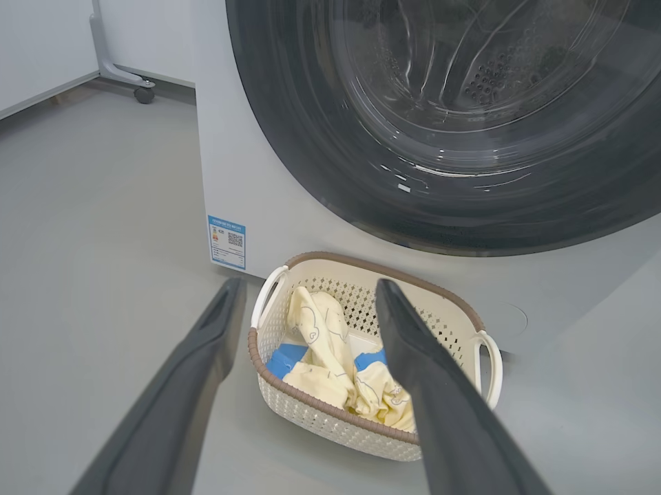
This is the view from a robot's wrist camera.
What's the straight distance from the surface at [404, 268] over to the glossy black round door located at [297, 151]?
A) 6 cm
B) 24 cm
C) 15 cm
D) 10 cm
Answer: B) 24 cm
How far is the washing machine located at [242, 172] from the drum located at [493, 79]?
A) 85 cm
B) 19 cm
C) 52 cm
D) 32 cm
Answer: D) 32 cm
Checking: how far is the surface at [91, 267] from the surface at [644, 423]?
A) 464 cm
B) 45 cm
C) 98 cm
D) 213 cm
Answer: C) 98 cm
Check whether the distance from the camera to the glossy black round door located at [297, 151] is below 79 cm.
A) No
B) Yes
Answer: B) Yes
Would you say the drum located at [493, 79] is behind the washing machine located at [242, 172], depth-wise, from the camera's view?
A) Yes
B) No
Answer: B) No
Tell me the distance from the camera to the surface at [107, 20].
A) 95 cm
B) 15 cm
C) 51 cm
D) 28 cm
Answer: A) 95 cm
